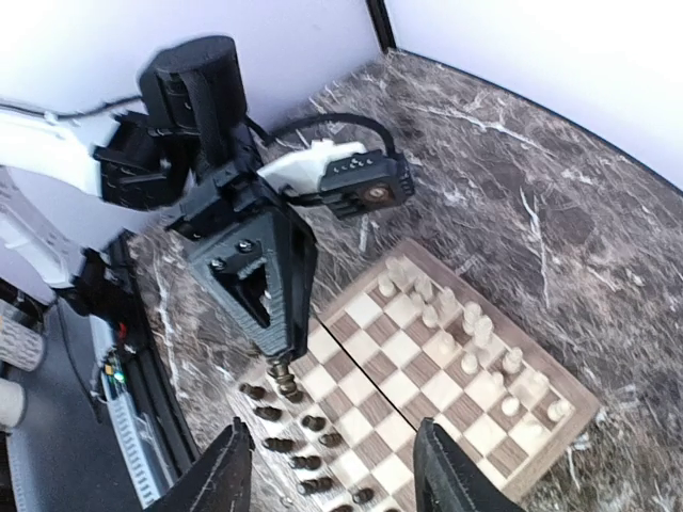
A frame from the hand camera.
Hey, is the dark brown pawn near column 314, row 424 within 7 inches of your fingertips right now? no
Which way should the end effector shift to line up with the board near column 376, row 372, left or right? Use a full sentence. The side of the gripper that the board near column 376, row 372 is on is the right.
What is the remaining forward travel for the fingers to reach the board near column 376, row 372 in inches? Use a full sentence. Projected onto the approach axis, the distance from the fingertips to the board near column 376, row 372 comes to 8 inches.
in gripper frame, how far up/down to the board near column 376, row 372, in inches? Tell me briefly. You'd move 7 inches down.
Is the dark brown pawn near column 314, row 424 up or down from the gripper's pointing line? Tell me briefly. Move down.
